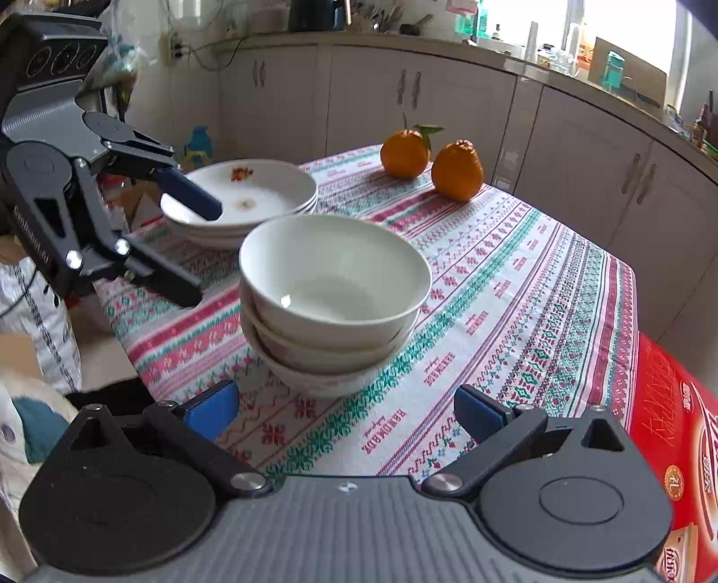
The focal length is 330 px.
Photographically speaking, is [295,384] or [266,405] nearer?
[295,384]

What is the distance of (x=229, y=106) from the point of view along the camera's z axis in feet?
5.233

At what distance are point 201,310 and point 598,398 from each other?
1.194 ft

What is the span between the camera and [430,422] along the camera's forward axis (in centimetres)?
21.5

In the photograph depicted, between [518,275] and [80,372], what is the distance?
1108 millimetres

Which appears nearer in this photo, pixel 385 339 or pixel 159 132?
pixel 385 339

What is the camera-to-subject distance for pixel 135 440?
0.079m

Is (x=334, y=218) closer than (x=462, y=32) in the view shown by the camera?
Yes

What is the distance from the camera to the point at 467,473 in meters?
0.059

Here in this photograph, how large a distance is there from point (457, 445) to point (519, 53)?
5.099ft

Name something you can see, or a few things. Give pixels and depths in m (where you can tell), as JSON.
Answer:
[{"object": "tablecloth", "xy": [516, 287], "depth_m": 0.335}, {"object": "red box", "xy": [673, 426]}]

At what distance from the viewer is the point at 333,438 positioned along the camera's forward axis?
0.665 feet

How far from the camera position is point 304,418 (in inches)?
8.32

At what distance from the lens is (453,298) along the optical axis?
313 mm

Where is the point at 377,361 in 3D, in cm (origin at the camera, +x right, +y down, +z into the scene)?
(1.6, 2.9, 17.8)

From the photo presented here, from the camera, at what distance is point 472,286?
12.96 inches

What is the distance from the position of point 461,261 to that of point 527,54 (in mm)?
1308

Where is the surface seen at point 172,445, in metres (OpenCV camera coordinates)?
(-0.044, 0.034, 0.070)
